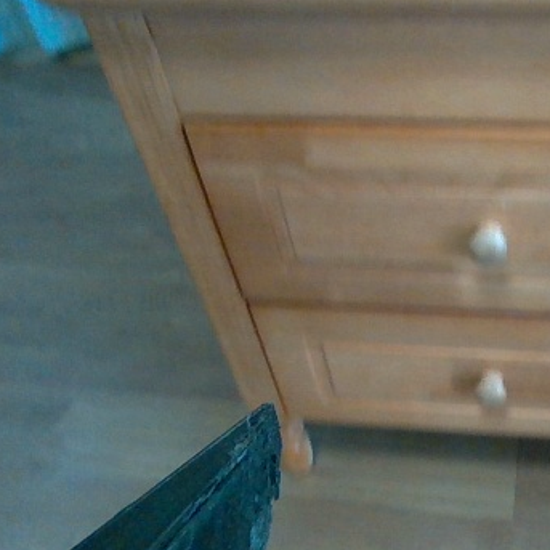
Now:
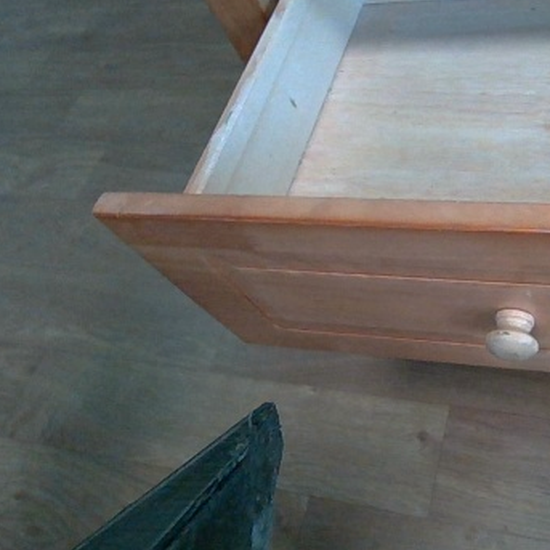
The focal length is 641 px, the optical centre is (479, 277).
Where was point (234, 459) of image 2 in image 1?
on the gripper
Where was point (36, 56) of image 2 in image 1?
out of view
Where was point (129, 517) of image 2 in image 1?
on the gripper
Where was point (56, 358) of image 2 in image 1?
out of view
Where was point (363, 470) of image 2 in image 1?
out of view
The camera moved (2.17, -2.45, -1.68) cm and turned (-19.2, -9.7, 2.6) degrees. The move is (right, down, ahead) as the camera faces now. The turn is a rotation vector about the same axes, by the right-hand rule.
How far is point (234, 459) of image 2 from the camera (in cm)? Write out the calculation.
In image 1: it moves with the camera, so can't triangulate
Depth ≈ 8.3 cm
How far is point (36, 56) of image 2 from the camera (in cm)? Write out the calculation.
In image 1: out of view, so can't triangulate
Depth ≈ 114.5 cm
